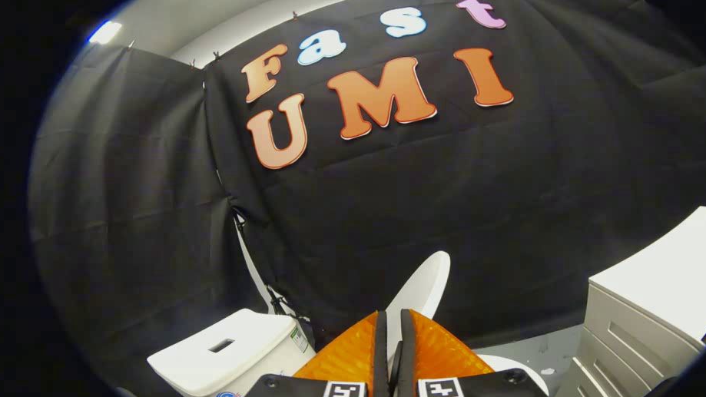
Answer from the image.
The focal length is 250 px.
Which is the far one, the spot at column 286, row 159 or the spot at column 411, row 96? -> The spot at column 286, row 159 is further.
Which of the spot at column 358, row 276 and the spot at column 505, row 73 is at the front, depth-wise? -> The spot at column 505, row 73 is closer to the camera.
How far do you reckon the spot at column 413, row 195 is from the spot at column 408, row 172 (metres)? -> roughly 0.105 m
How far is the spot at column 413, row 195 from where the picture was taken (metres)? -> I'd estimate 0.957 m.
